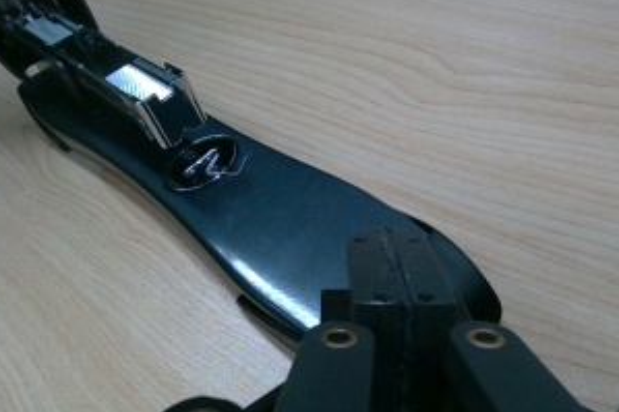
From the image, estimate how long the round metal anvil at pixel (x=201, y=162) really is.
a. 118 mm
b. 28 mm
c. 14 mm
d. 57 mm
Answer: b. 28 mm
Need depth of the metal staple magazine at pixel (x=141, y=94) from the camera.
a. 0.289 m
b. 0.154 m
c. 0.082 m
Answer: b. 0.154 m
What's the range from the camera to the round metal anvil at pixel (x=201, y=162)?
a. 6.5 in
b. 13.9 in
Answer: a. 6.5 in
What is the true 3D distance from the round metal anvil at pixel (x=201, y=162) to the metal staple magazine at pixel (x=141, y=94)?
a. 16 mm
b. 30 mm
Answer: b. 30 mm
